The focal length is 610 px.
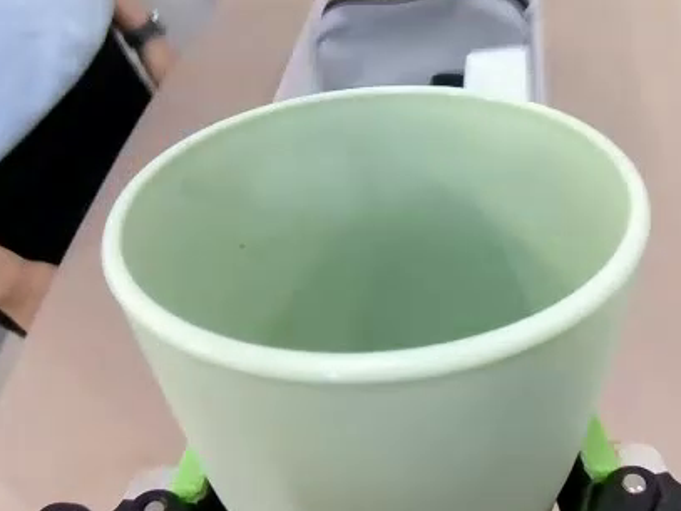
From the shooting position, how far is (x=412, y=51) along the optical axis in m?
0.503

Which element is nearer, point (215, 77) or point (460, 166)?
point (460, 166)

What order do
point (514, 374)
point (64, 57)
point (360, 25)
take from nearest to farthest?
1. point (514, 374)
2. point (360, 25)
3. point (64, 57)

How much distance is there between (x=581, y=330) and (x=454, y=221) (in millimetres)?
68

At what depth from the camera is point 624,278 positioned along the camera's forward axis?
0.237 ft

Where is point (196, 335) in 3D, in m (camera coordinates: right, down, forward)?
(-0.017, 0.010, 0.070)

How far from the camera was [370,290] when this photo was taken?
0.147 m

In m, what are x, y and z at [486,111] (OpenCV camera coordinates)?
(0.030, -0.029, 0.119)

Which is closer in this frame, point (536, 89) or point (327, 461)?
point (327, 461)

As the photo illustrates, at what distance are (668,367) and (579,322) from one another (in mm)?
334

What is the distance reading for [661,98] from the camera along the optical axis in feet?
1.532

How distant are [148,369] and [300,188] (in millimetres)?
358

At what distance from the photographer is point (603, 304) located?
0.229ft

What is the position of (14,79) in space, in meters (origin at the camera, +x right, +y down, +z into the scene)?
(-0.329, -0.172, 0.531)

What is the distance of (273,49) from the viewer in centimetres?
64.6

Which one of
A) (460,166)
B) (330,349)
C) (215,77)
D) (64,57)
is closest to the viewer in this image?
(460,166)

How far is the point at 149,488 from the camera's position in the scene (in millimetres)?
112

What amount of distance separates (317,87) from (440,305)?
40.6 centimetres

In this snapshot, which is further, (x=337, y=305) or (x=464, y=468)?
(x=337, y=305)

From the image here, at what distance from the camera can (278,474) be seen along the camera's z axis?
0.266 feet

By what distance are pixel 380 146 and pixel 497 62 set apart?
0.346 metres

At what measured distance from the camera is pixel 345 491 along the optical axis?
8.0 cm

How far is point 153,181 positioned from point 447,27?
43.4 cm
